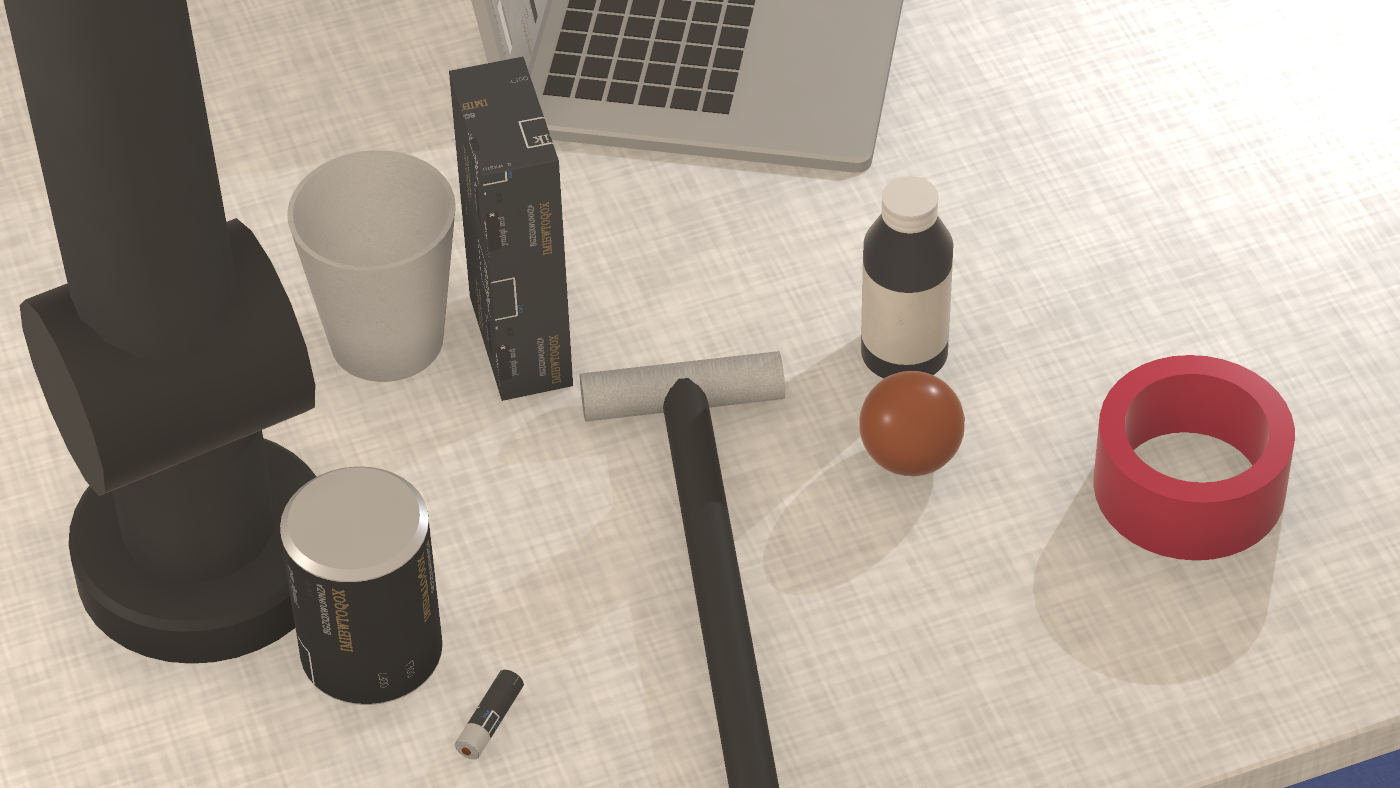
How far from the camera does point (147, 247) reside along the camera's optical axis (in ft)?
5.700

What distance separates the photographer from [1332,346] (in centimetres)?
205.9

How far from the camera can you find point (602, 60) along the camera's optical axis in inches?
86.71

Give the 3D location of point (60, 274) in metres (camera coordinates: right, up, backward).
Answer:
(-0.364, 0.068, -2.112)

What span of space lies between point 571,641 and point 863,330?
0.252 m

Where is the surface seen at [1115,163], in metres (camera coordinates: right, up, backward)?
(0.242, 0.134, -2.157)

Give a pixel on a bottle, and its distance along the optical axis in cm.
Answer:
[906,282], 198.6 cm

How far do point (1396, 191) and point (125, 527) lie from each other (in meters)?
0.757

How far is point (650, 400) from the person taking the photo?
79.38 inches

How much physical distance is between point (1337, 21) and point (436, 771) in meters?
0.753

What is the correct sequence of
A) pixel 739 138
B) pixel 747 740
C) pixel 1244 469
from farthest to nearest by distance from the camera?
pixel 739 138
pixel 1244 469
pixel 747 740

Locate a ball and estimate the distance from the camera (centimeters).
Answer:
(912, 423), 196.1 centimeters

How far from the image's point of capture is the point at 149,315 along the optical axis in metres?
1.769

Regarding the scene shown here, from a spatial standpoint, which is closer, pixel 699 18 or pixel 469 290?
pixel 469 290

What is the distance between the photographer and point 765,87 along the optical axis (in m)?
2.186

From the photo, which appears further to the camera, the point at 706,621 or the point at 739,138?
the point at 739,138

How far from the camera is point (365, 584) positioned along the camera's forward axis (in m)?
1.828

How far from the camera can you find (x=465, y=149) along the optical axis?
1.961 metres

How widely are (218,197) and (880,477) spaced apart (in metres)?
0.426
